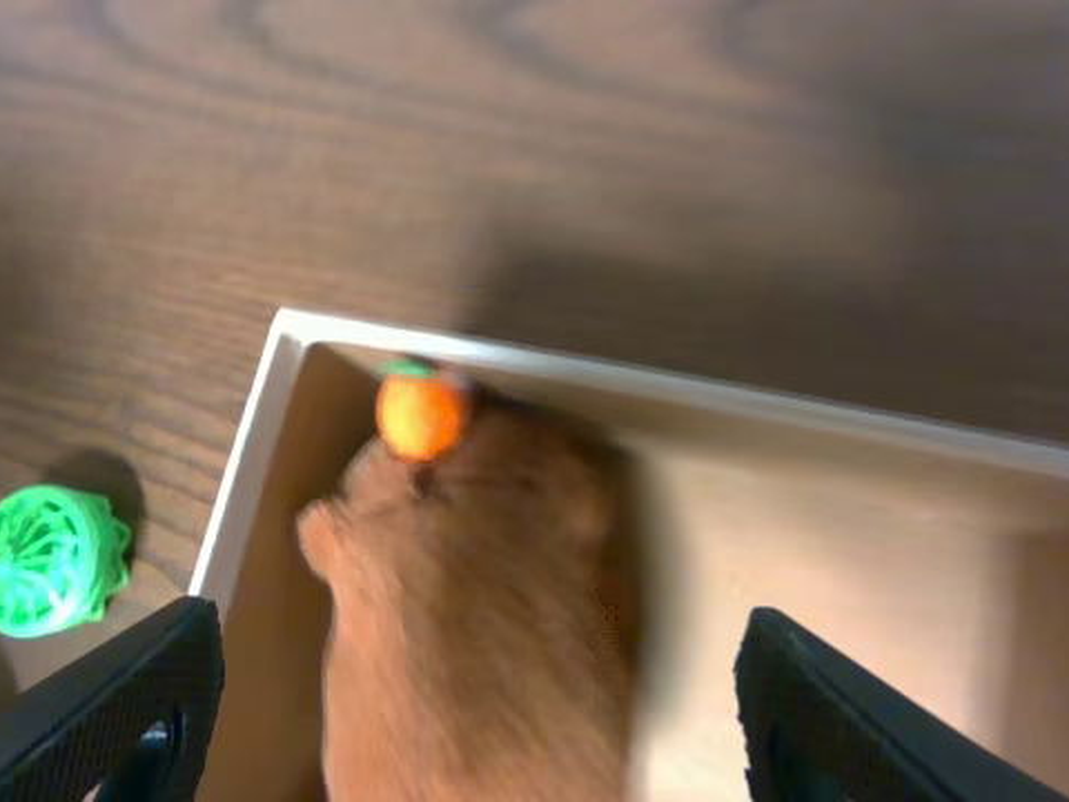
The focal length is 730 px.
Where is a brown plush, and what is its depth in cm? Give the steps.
Pixel: (473, 671)
Endpoints: (335, 623), (597, 601)
Size in the image = sqrt((597 - 335)^2 + (623 - 601)^2) = 263 px
Real size ≈ 5.6 cm
Distance = focal length * real size / size in the image = 730 * 5.6 / 263 = 15.5 cm
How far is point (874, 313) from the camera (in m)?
0.228
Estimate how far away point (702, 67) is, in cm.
25.9
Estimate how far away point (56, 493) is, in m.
0.255
